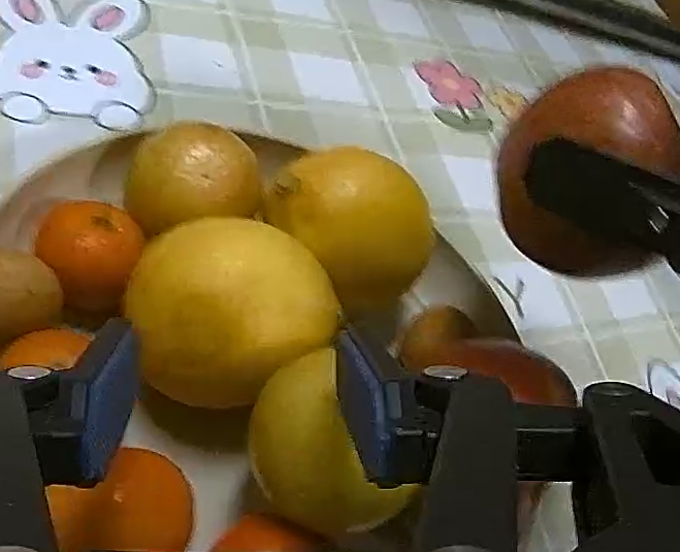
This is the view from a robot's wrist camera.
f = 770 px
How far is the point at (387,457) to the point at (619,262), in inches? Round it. approximately 5 in
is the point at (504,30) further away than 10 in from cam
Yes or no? yes
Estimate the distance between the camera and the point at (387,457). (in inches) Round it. approximately 4 in
